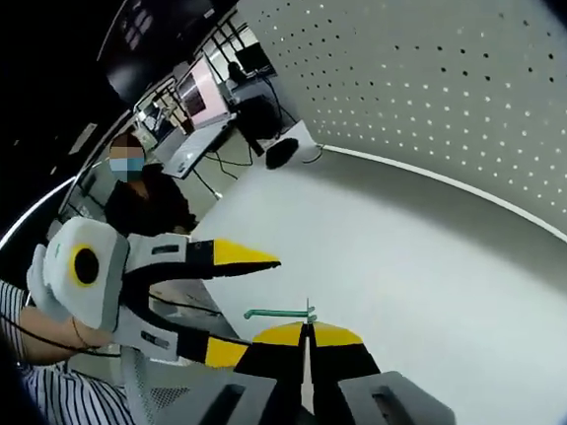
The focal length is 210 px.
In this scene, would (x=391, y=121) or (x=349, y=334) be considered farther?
(x=391, y=121)

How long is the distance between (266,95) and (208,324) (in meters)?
2.525

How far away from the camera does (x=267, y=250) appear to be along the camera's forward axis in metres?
0.343

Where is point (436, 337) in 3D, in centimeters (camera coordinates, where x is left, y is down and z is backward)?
(-15.8, 13.1, -14.5)

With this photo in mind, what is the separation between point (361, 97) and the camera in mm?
259

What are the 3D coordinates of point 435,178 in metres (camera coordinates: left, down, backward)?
(-0.235, -0.057, -0.261)

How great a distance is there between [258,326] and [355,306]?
0.456ft

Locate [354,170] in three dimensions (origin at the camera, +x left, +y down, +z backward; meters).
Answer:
(-0.128, -0.079, -0.360)

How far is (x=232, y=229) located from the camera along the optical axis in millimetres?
431

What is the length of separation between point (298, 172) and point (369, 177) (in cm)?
15.8

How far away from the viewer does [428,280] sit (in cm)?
18.9

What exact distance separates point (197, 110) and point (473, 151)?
2.768 ft

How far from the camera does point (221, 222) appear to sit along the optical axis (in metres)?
0.468

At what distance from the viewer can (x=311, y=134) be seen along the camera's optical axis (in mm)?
438

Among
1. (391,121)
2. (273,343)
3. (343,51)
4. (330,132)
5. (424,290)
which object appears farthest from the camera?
(330,132)

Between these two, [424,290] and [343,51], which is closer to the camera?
[424,290]

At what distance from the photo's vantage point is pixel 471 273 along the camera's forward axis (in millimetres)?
160

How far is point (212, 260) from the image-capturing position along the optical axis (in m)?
0.142

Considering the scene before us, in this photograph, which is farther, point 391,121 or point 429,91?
point 391,121

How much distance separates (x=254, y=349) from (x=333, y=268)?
21.3 cm

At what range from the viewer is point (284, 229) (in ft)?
1.164

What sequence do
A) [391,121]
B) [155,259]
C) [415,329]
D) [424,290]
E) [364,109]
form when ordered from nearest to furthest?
[155,259] → [415,329] → [424,290] → [391,121] → [364,109]

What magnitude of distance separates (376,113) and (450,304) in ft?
0.902
